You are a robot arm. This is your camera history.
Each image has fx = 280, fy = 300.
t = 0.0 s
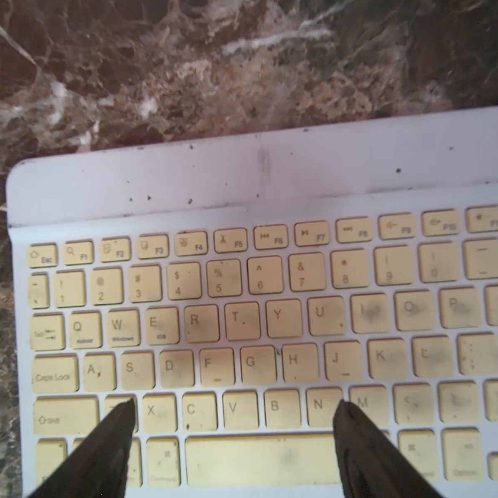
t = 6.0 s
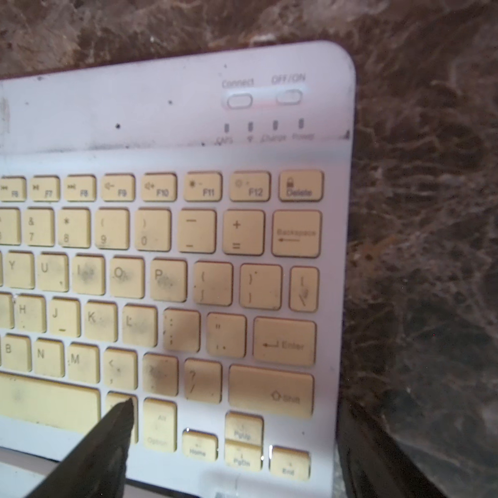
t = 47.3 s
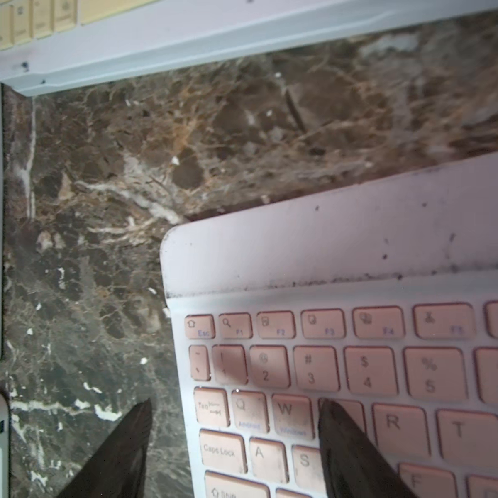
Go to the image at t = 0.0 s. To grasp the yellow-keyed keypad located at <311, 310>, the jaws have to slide right.
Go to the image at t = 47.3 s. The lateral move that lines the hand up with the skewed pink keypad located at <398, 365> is 2.0 in to the right.
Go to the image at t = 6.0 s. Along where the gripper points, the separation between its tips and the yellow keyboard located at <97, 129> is 2.0 in.
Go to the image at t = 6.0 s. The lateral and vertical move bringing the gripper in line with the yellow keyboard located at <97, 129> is 2.1 in to the left and 3.2 in up.
